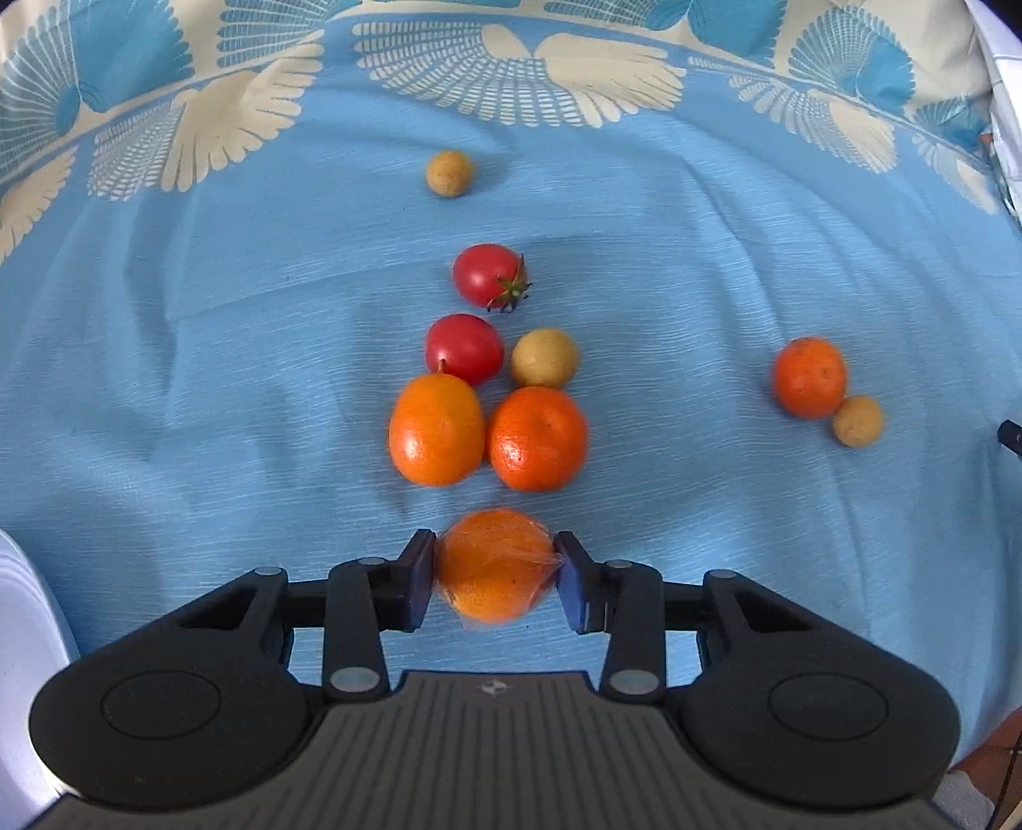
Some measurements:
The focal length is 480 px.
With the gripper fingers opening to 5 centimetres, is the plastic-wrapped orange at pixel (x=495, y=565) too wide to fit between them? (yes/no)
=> no
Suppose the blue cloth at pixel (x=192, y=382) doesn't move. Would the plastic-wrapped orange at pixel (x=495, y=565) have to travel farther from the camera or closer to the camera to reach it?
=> farther
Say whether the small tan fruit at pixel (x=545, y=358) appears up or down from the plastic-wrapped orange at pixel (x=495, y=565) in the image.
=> up
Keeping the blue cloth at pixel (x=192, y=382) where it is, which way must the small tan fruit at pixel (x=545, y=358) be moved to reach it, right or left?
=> left
